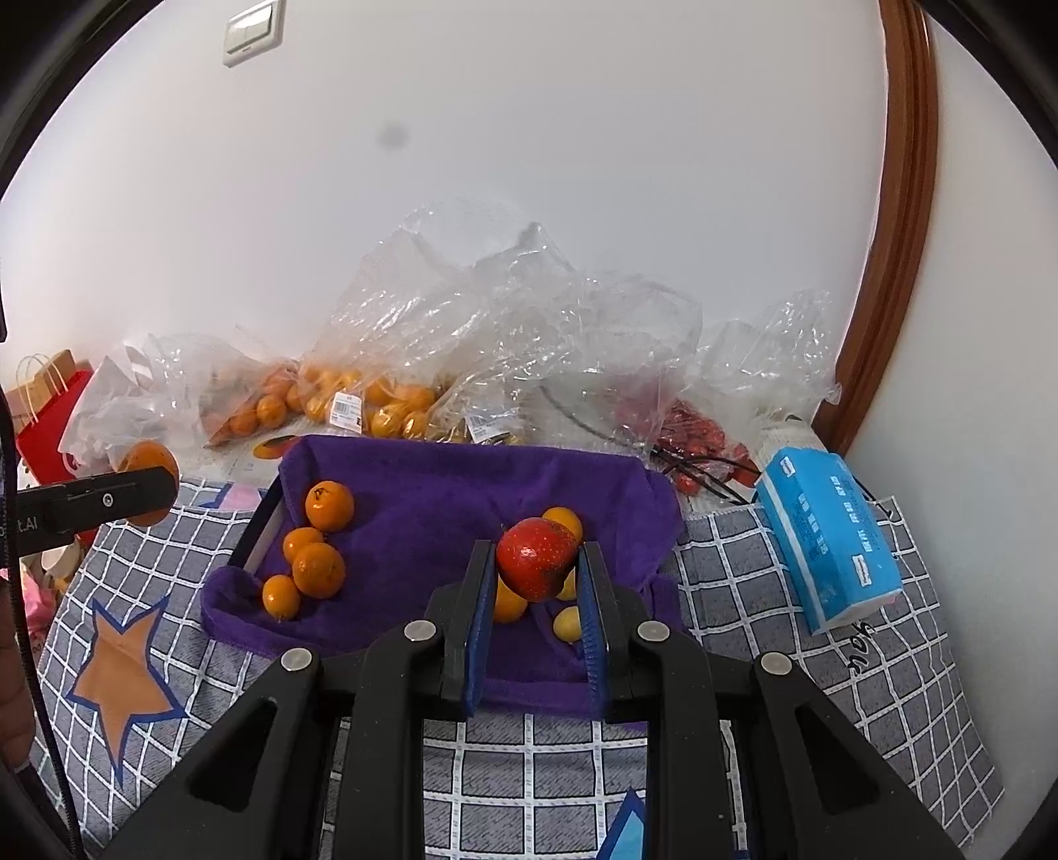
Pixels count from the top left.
what depth is the red fruit located at (536,558) at
Answer in m.
0.107
Does the width of the red fruit located at (536,558) exceed 0.01 meters? (Y/N)
Y
Depth to the purple cloth located at (424,490), please. Answer in m.
0.354
